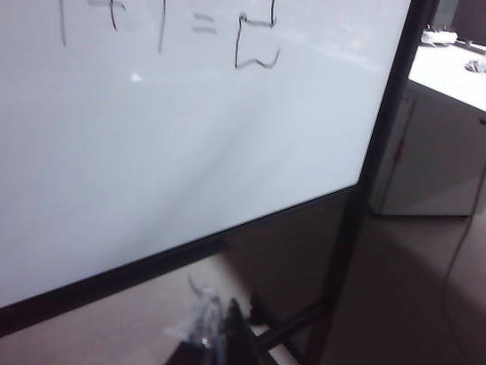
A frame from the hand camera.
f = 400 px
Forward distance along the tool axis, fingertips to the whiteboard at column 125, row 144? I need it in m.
0.330

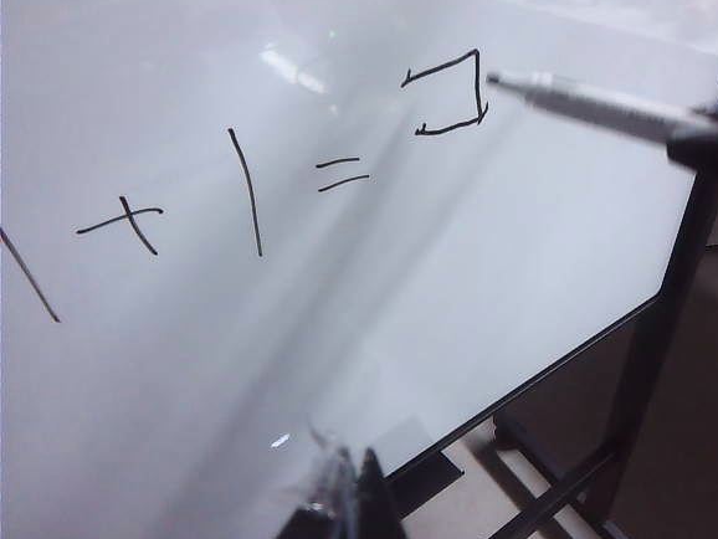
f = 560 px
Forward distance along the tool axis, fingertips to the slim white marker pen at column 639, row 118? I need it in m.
0.166

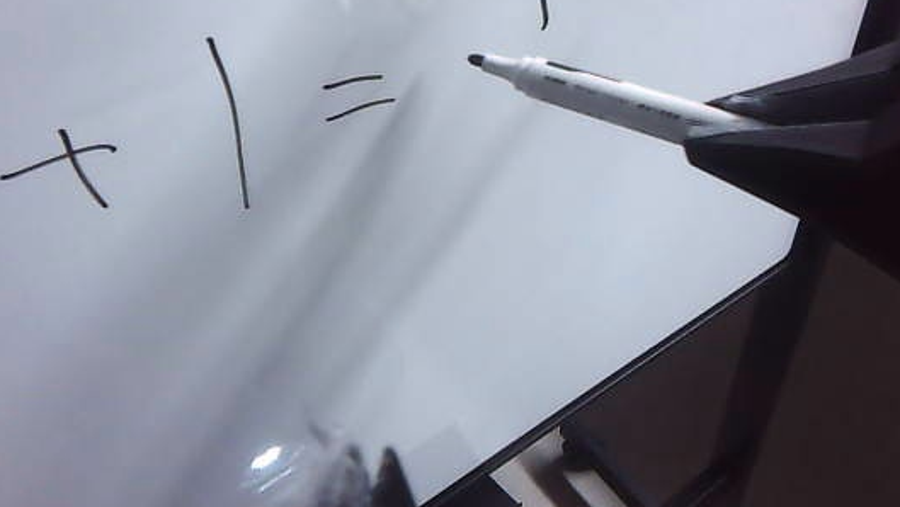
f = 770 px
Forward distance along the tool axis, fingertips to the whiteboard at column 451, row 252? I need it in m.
0.248

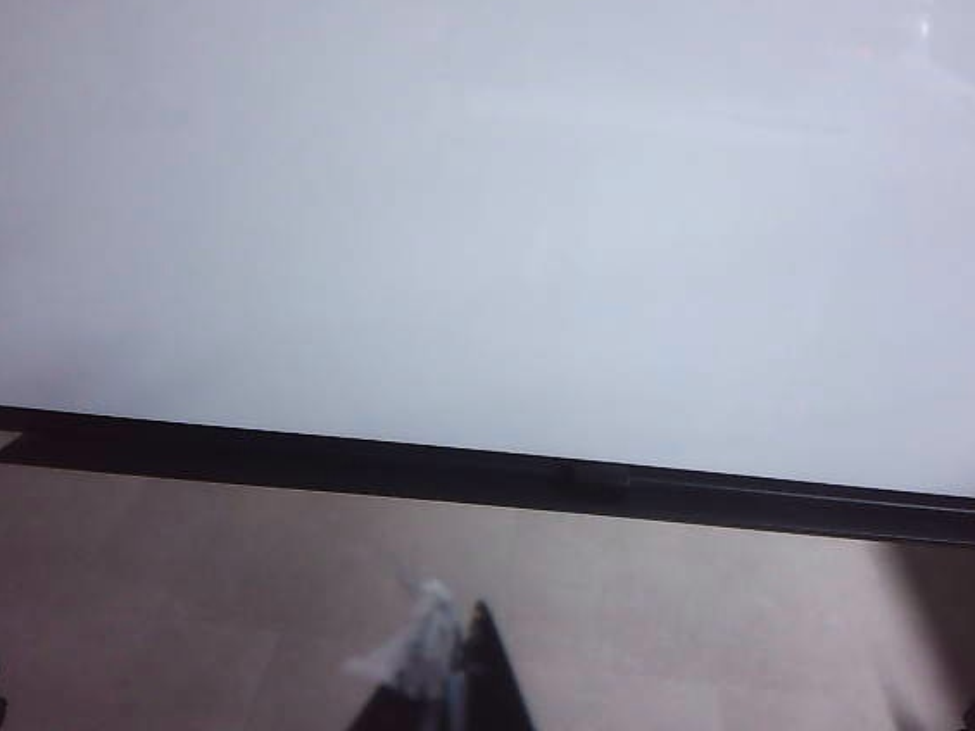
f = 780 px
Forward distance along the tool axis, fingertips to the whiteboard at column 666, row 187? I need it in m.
0.276

